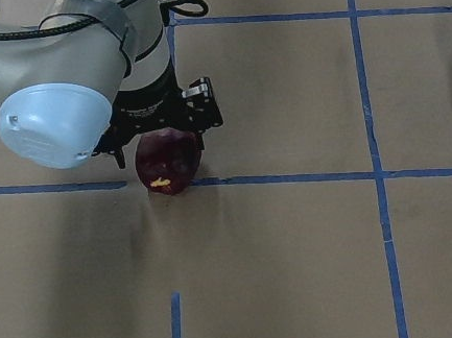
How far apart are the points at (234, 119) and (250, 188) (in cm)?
9.6
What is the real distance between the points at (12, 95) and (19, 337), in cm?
36.8
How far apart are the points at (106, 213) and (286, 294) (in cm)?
23.0
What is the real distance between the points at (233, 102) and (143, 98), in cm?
26.7
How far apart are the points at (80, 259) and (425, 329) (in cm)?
39.3
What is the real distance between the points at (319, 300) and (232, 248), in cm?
11.4
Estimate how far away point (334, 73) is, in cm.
94.0
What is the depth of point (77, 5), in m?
0.55
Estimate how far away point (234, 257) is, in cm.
84.0
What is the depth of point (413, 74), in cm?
93.3
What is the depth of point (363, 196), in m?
0.86
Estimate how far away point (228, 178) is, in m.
0.88
